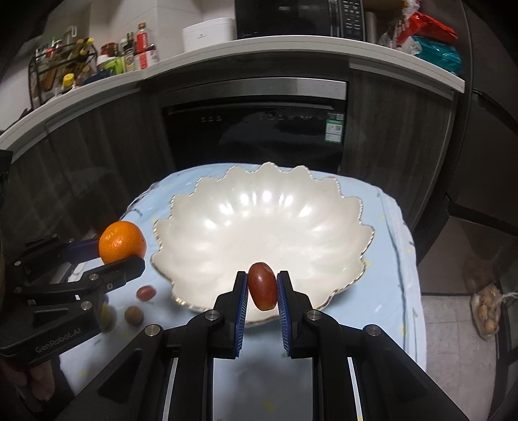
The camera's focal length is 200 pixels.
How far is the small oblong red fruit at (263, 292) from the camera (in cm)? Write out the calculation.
Real span ≈ 2.9 cm
Opposite edges: (257, 262), (267, 310)
Span in pixels = sqrt((267 - 257)^2 + (310 - 262)^2) = 49 px
Depth = focal length * real span / span in pixels = 200 * 2.9 / 49 = 11.8 cm
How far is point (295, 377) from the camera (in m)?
0.159
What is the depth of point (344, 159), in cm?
50.8
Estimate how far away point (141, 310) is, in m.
0.219
